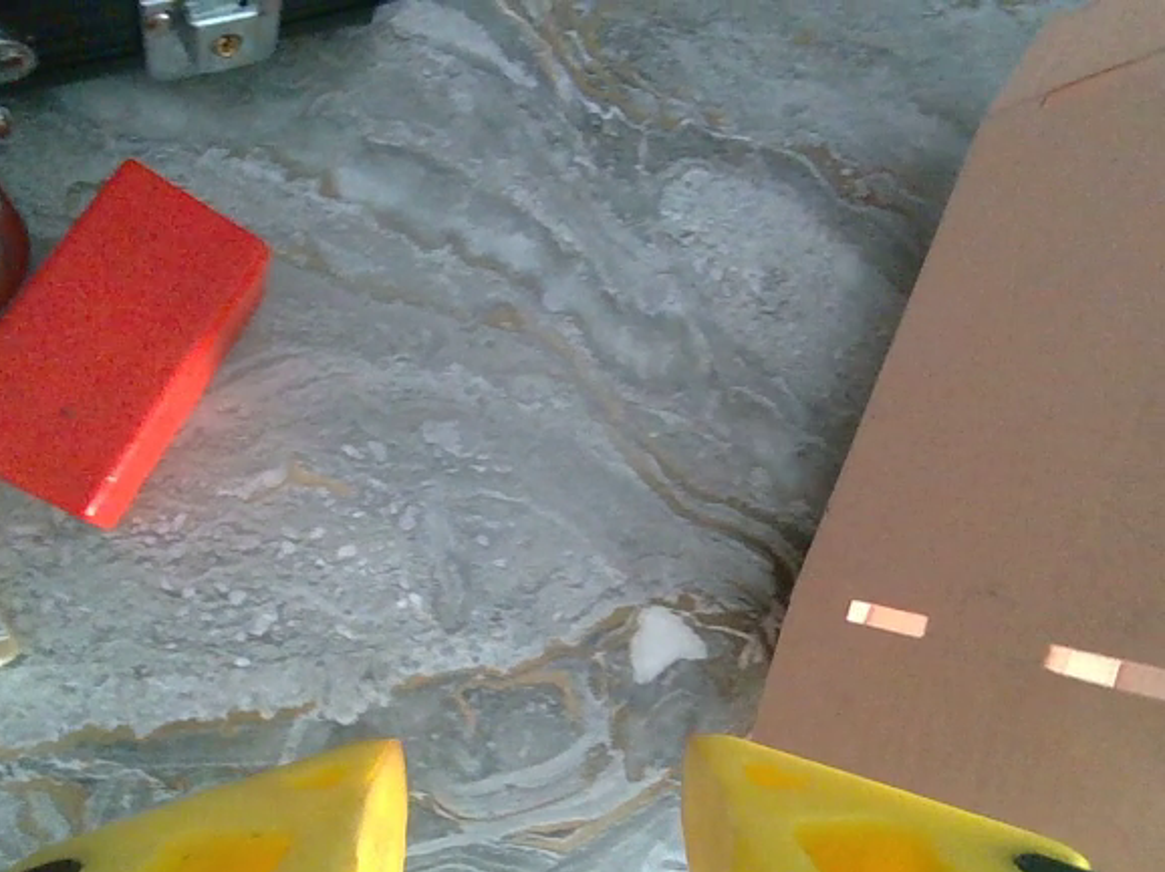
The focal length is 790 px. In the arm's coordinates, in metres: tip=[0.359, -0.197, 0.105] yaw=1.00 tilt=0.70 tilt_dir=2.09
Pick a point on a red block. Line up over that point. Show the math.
Red block: pixel (99, 343)
Going straight down, the gripper lands at: (395, 704)
Gap right in the picture ≈ -0.059 m
Gap up in the picture ≈ 0.066 m
Picture right, in the arm's axes = (cos(yaw), sin(yaw)) = (cos(1.00), sin(1.00)) = (0.540, 0.841)
Picture up, in the arm's axes = (-sin(yaw), cos(yaw)) = (-0.841, 0.540)
Move = gap right × picture right + gap up × picture up = -0.059 × (0.540, 0.841) + 0.066 × (-0.841, 0.540) = (-0.087, -0.014) m
Goal = tip + move = (0.359, -0.197) + (-0.087, -0.014) = (0.272, -0.211) m
Length of the move = √((-0.087)² + (-0.014)²) = 0.088 m
Lined up to begin with (within 0.02 m)? 0.088 ≥ 0.02, so no
